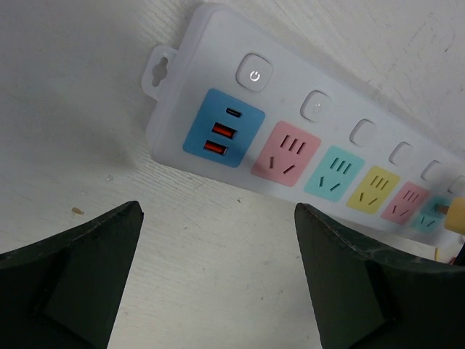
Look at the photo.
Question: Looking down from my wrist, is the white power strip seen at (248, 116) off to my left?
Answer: no

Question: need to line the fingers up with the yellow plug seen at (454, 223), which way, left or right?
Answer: right

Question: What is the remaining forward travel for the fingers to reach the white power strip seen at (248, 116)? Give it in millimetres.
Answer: 35

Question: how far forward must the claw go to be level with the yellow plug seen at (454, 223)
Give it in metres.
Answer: 0.027

